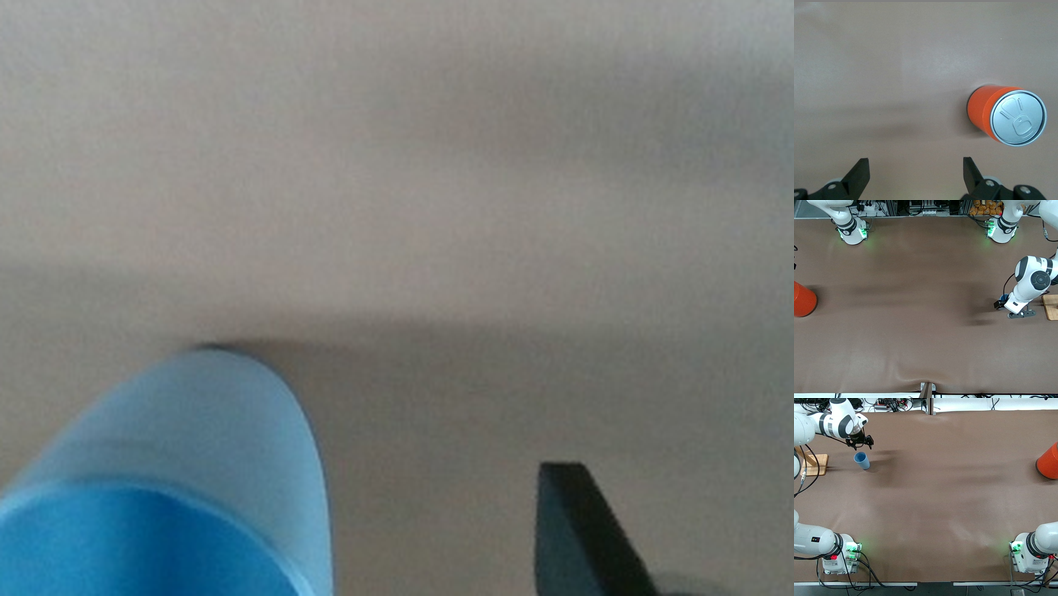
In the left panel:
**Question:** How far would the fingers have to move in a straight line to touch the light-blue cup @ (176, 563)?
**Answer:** 4 inches

